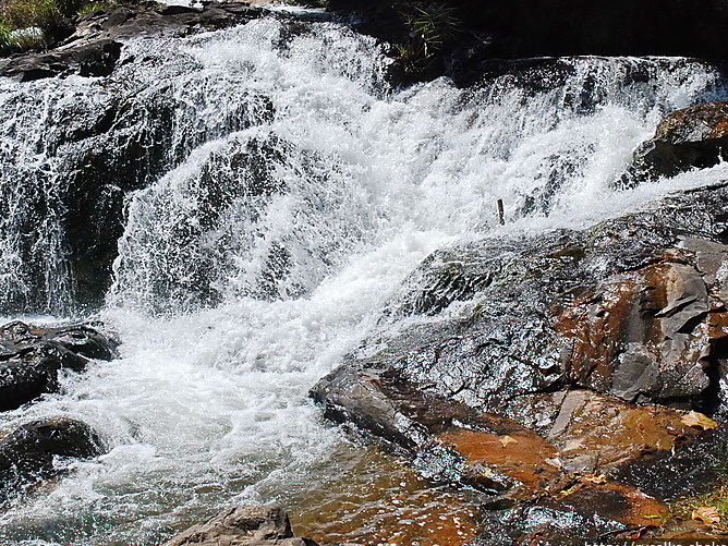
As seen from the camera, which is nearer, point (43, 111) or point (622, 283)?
point (622, 283)

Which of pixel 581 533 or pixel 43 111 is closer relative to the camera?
pixel 581 533

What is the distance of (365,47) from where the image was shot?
12.7 meters

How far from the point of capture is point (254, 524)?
375 centimetres

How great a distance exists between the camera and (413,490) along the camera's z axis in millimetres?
4676

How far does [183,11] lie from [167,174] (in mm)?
5737

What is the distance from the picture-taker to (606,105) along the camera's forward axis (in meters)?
10.4

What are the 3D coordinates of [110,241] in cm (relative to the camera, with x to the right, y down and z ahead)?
(-383, -48, 1051)

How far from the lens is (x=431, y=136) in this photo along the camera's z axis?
1085cm

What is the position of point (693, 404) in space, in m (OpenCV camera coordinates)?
(2.45, 0.98, 5.10)

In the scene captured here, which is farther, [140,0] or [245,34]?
[140,0]

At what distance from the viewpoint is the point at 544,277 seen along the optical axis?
6682 millimetres

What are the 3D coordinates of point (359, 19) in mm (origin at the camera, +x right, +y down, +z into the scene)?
(-100, -5227, 14150)

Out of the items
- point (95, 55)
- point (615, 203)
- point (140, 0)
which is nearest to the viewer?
point (615, 203)

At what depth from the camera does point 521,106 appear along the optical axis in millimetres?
10774

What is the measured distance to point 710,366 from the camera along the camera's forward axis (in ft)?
17.4

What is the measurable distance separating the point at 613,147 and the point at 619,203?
141cm

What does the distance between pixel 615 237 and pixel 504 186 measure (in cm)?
290

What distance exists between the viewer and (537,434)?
201 inches

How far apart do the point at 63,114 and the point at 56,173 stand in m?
1.10

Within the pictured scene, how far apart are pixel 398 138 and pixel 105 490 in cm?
732

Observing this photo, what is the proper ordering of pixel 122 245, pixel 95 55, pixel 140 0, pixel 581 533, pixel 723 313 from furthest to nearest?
pixel 140 0 → pixel 95 55 → pixel 122 245 → pixel 723 313 → pixel 581 533

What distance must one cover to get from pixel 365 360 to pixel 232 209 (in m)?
4.27
